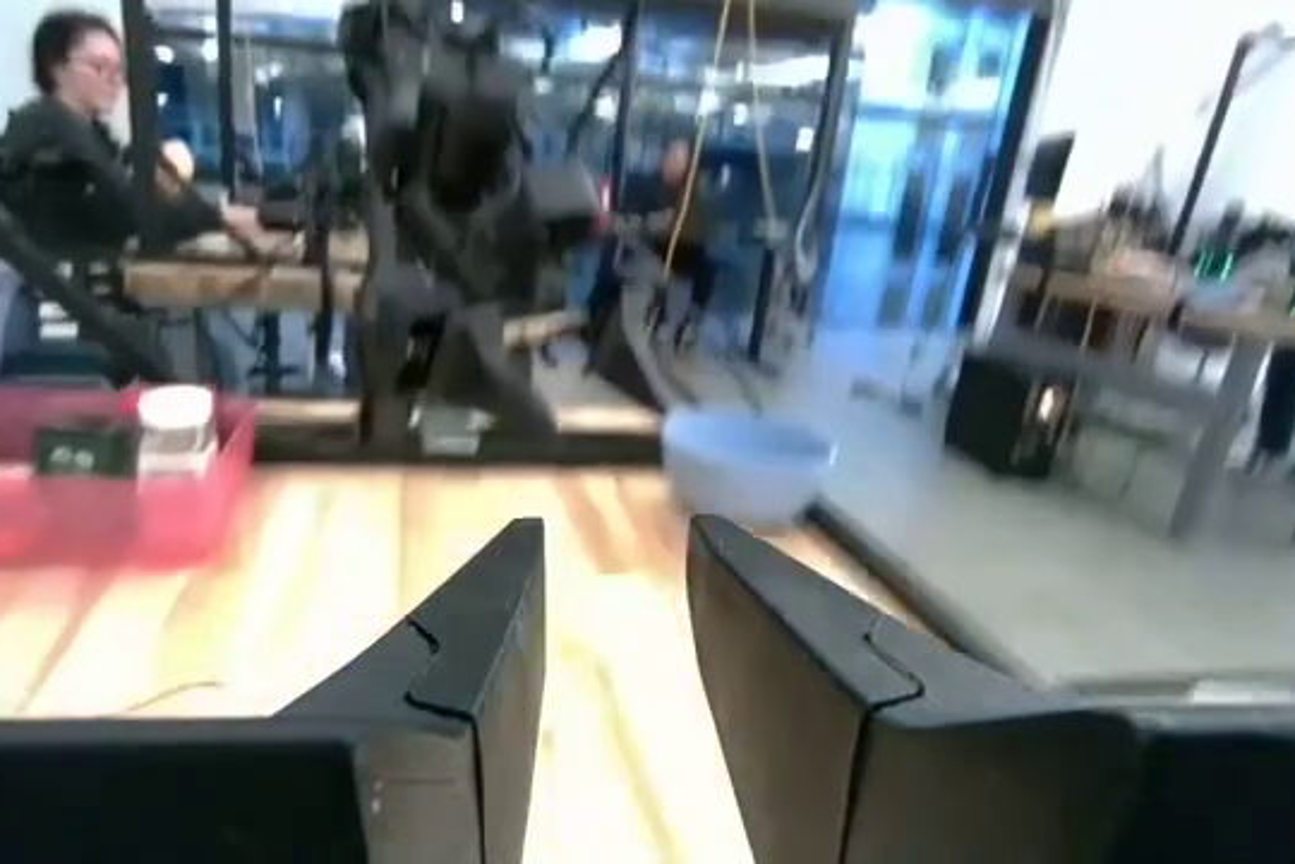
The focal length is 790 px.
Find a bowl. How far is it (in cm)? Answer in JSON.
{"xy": [761, 488], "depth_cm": 61.9}
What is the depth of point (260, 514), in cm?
61.3
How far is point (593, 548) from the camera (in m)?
0.606
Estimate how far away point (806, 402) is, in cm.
422.6
